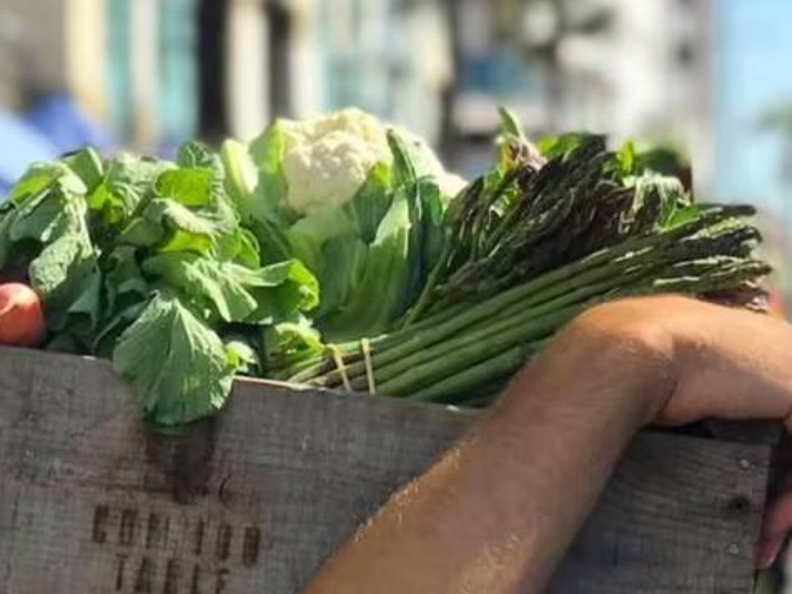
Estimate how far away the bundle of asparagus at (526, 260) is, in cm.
199.2
